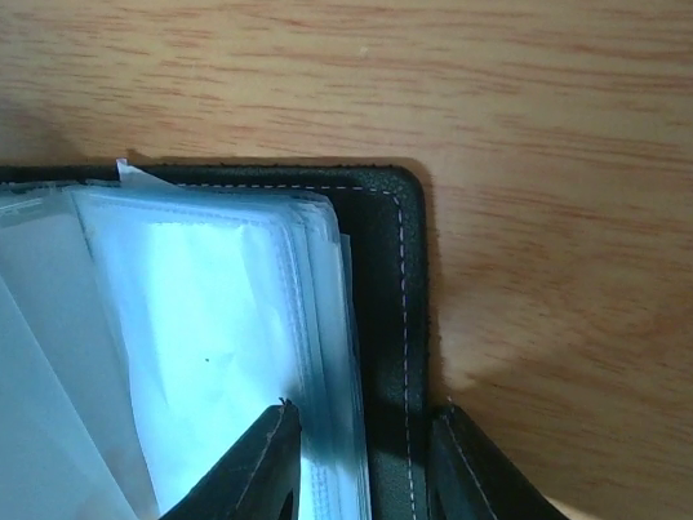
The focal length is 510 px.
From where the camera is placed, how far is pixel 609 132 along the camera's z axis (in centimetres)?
6.5

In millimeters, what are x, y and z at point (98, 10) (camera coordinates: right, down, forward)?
(-48, -48, 97)

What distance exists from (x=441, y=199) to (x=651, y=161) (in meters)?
0.029

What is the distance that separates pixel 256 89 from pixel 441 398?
6.4cm

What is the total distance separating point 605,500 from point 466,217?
0.054 metres

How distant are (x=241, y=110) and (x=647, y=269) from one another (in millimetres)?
70

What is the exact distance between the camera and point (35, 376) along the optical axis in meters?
0.101

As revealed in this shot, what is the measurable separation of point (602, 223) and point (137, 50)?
0.287 ft

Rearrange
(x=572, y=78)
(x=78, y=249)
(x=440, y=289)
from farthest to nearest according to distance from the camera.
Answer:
(x=78, y=249)
(x=440, y=289)
(x=572, y=78)

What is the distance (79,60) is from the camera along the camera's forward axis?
0.343 ft

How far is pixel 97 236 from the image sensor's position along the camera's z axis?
0.106m

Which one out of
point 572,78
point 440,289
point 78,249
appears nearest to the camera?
point 572,78

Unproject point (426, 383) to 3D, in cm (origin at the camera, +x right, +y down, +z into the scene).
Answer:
(1.4, 2.2, 9.0)

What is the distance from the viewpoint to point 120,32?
0.097 metres

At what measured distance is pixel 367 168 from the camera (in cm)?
8.2

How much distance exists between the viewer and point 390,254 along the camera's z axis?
0.271 feet

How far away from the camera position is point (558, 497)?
0.292 ft

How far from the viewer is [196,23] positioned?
0.088 meters

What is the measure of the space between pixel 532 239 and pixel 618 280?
0.52 inches

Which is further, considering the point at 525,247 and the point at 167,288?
the point at 167,288

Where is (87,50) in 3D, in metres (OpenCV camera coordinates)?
(-0.053, -0.042, 0.103)

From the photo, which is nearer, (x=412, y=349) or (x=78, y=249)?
(x=412, y=349)

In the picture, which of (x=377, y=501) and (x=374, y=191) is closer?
(x=374, y=191)
